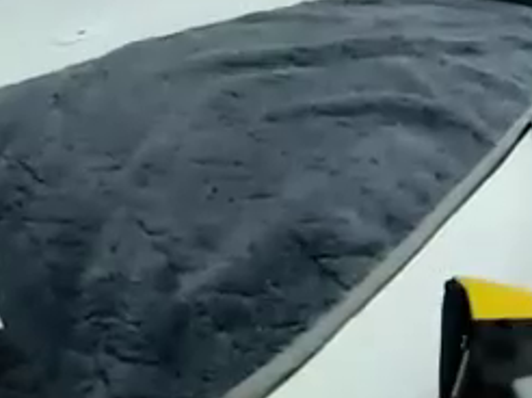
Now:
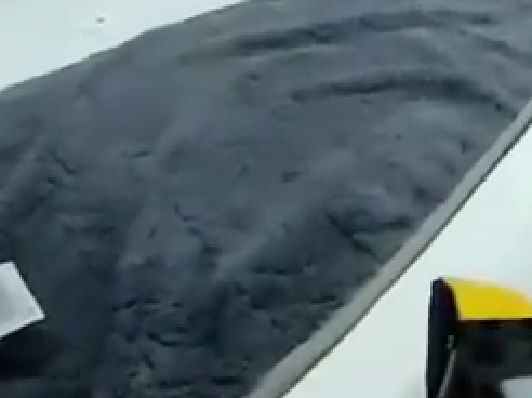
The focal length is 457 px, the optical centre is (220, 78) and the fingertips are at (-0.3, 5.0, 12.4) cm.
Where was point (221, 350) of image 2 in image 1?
[179, 370]
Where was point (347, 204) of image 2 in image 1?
[316, 228]
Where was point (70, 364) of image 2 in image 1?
[27, 375]
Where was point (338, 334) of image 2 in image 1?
[300, 359]
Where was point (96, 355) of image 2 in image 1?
[52, 368]
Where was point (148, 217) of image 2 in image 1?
[111, 231]
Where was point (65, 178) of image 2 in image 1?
[35, 187]
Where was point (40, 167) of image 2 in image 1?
[10, 175]
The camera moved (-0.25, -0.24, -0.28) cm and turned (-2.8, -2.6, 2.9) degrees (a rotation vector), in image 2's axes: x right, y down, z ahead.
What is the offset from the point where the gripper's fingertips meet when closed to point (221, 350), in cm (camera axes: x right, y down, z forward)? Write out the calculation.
Same point in image 1: (179, 370)
Lens distortion: too large to triangulate
Estimated depth ≈ 13.8 cm
Right of the camera ≈ 0.0 cm
Down from the camera ≈ 9.5 cm
Offset = (right, down, depth) - fingertips = (0.0, 9.5, 13.8) - (-0.3, 5.0, 12.4) = (0.3, 4.5, 1.4) cm
Would closing now pinch that exact spot? no
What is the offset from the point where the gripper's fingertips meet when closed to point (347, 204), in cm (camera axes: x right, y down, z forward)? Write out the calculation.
Same point in image 1: (316, 228)
Lens distortion: small
Corrected for the turn = (316, 228) rotated by (2.8, 2.6, -2.9) degrees = (343, 200)
Disparity in x = 343 - 347 = -4 px, too small to triangulate
Estimated depth ≈ 19.5 cm
Right of the camera ≈ 5.7 cm
Down from the camera ≈ 5.7 cm
Offset = (right, down, depth) - fingertips = (5.7, 5.7, 19.5) - (-0.3, 5.0, 12.4) = (6.0, 0.7, 7.1) cm
Would closing now pinch that exact spot? no
